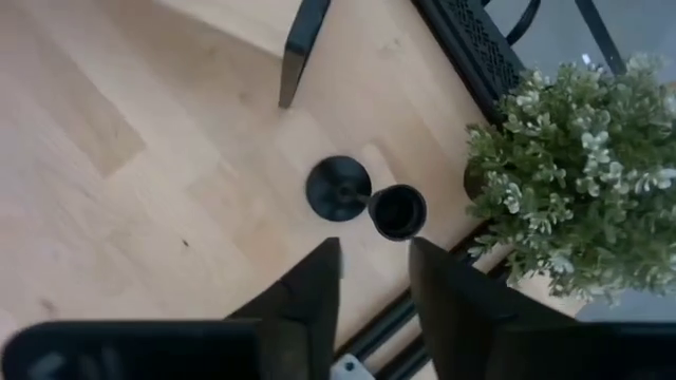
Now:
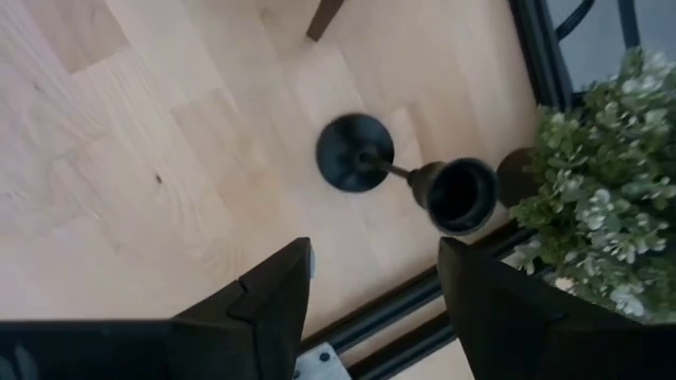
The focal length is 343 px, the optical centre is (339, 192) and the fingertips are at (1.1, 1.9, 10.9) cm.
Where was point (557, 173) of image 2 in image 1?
[488, 174]
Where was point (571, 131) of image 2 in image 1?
[490, 140]
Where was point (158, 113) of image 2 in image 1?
[176, 192]
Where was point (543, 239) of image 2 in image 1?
[500, 226]
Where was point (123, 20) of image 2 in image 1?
[138, 129]
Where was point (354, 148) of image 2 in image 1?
[334, 185]
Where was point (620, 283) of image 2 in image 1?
[549, 250]
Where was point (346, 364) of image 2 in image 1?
[373, 370]
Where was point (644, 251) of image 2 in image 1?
[560, 222]
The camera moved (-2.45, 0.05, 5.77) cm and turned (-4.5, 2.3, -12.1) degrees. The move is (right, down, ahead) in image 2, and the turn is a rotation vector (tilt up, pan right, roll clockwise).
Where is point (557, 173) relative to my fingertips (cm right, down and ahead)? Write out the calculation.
In image 1: (488, 174)
Lens distortion: small
Corrected for the turn = (488, 174) rotated by (4.5, -2.3, 12.1) degrees = (476, 177)
Shift in x = 476 - 557 = -81 px
Pixels from centre = 476 - 339 = 137 px
Depth = (focal length * move right - pixels from centre * move ahead) / shift = (343 * (-2.45) - 137 * 5.77) / (-81) = (-840.35 - 790.49) / (-81) = -1630.84 / (-81) = 20.1 cm
Right of the camera = (x - centre x) * depth / focal length = (557 - 339) * 20.1 / 343 = 12.8 cm
Down from the camera = (y - centre y) * depth / focal length = (173 - 192) * 20.1 / 343 = -1.1 cm
From the fingertips = (right, down, depth) - fingertips = (12.8, -1.1, 20.1) - (1.1, 1.9, 10.9) = (11.7, -3.0, 9.2) cm
Between the fingers? no
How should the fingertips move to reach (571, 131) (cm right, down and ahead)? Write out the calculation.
In image 1: (490, 140)
Lens distortion: small
Corrected for the turn = (490, 140) rotated by (4.5, -2.3, 12.1) degrees = (486, 145)
Shift in x = 486 - 571 = -85 px
Pixels from centre = 486 - 339 = 147 px
Depth = (focal length * move right - pixels from centre * move ahead) / shift = (343 * (-2.45) - 147 * 5.77) / (-85) = (-840.35 - 848.19) / (-85) = -1688.54 / (-85) = 19.9 cm
Right of the camera: about 13.7 cm
Down from the camera: about -3.6 cm
From the fingertips = (right, down, depth) - fingertips = (13.7, -3.6, 19.9) - (1.1, 1.9, 10.9) = (12.6, -5.5, 9.0) cm
Between the fingers? no
